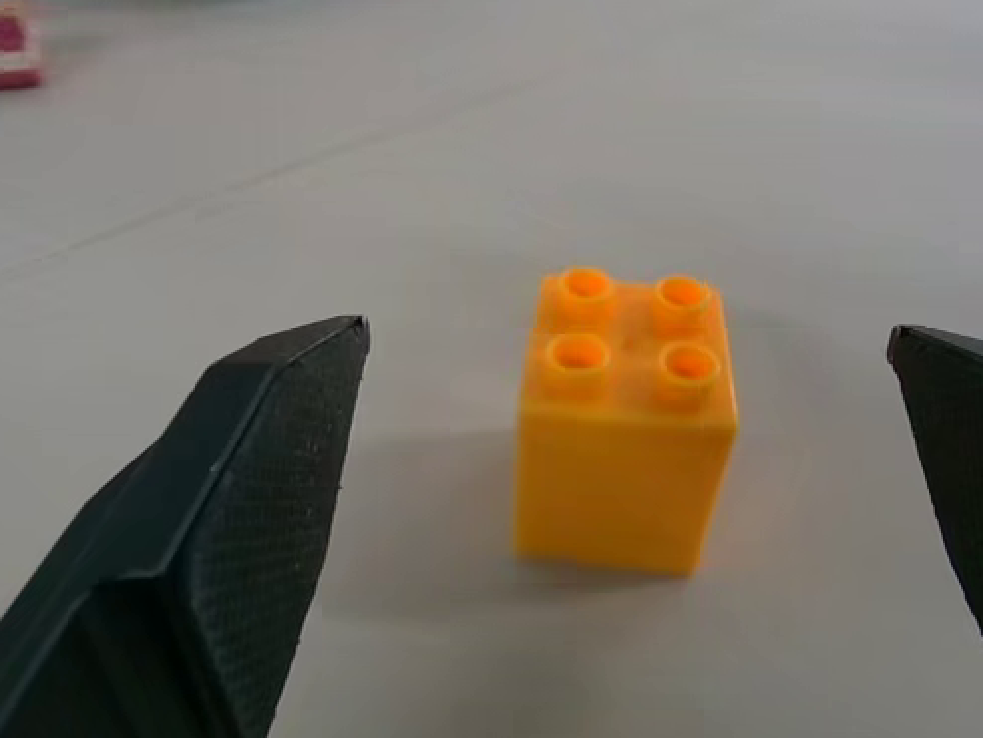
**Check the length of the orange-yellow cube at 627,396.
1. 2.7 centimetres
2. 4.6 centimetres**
2.

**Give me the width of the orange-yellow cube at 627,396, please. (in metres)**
0.030 metres

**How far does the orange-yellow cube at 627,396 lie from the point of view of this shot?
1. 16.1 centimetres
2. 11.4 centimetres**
2.

